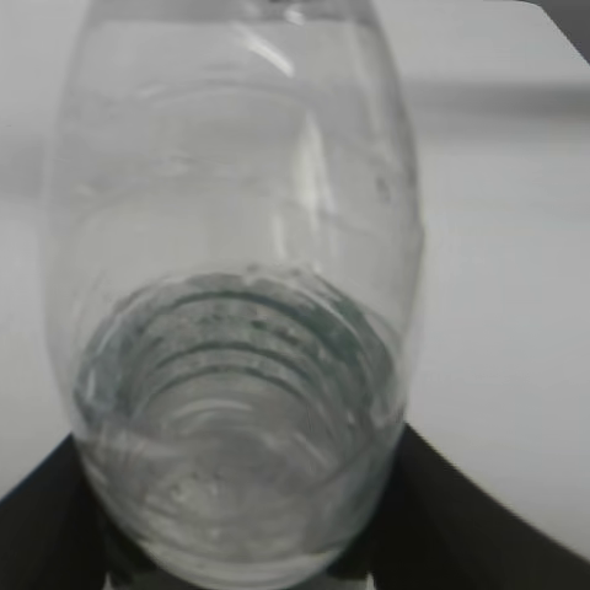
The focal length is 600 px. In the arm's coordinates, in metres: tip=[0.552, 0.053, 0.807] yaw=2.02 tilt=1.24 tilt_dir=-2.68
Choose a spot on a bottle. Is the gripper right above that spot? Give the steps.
Bottle: at (234, 232)
Spot straight below the gripper: (244, 576)
Gap right in the picture ≈ -0.002 m
Gap up in the picture ≈ 0.166 m
Picture right, in the arm's axes = (cos(yaw), sin(yaw)) = (cos(2.02), sin(2.02)) = (-0.434, 0.901)
Picture up, in the arm's axes = (-sin(yaw), cos(yaw)) = (-0.901, -0.434)
Move = gap right × picture right + gap up × picture up = -0.002 × (-0.434, 0.901) + 0.166 × (-0.901, -0.434) = (-0.149, -0.074) m
Goal = tip + move = (0.552, 0.053) + (-0.149, -0.074) = (0.403, -0.021) m
Distance to move = √((-0.149)² + (-0.074)²) = 0.166 m
Lined up (within 0.02 m)? 0.166 ≥ 0.02, so no
